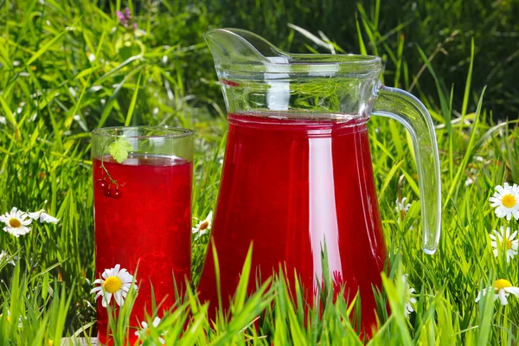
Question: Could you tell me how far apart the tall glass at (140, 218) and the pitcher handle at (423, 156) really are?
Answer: around 19.3cm

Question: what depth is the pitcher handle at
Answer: around 73.6cm

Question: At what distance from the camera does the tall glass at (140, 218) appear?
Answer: around 73.2cm

